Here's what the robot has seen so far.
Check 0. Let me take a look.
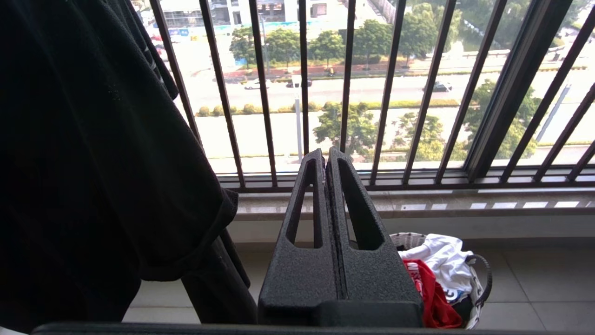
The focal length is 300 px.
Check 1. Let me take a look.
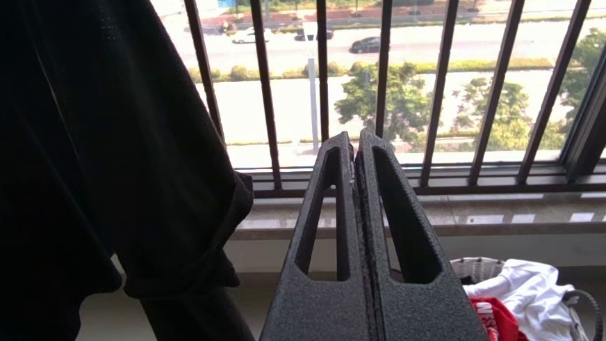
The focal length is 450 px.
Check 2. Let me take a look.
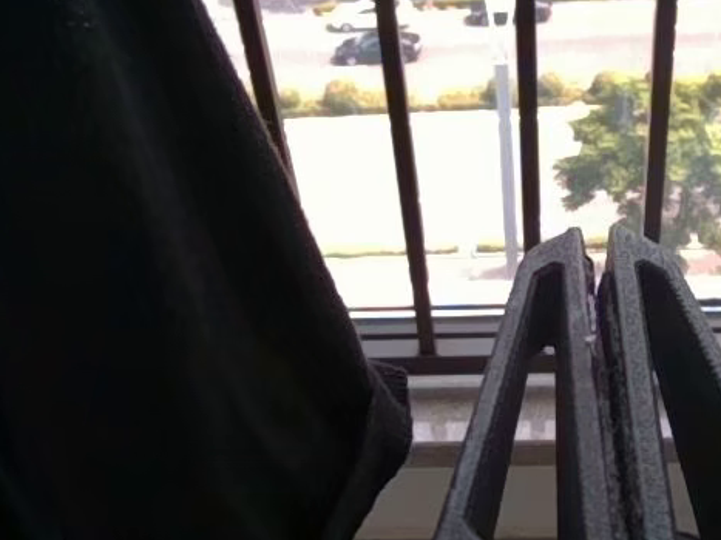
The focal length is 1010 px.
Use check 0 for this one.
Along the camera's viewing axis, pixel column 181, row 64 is 89.5 centimeters out.
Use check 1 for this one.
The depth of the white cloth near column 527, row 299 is 87.7 centimeters.
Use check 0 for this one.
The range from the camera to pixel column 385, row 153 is 111.7 centimeters.
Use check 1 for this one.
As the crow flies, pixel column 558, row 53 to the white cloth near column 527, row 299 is 51.3 centimeters.
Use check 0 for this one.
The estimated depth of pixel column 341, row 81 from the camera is 91.4 centimeters.
